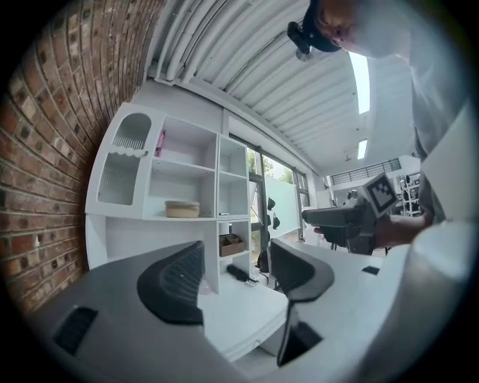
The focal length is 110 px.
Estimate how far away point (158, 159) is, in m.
0.518
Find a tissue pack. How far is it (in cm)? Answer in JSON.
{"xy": [183, 209], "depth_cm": 60.0}
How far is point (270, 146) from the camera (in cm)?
222.5
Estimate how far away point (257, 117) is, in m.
1.677
